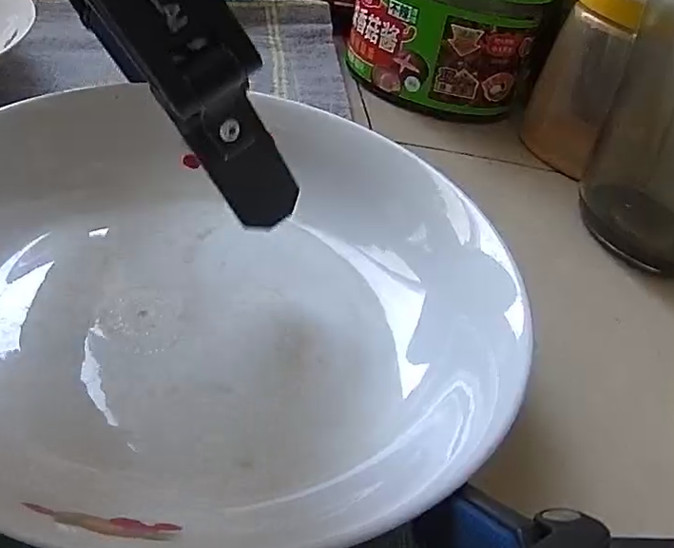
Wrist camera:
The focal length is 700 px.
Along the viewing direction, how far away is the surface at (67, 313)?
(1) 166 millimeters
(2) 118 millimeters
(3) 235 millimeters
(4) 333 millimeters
1
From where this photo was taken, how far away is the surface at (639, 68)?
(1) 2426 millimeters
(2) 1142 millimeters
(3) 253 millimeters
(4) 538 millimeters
3
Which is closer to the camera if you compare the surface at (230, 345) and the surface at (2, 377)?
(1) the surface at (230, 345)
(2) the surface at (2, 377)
2
